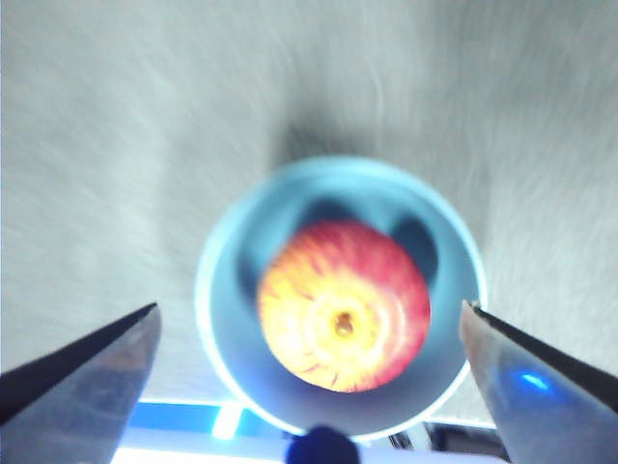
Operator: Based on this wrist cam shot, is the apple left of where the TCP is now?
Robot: no
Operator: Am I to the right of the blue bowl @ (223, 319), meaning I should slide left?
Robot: yes
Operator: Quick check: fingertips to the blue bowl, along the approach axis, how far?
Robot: 58 mm
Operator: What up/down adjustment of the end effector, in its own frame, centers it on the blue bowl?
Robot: 39 mm down
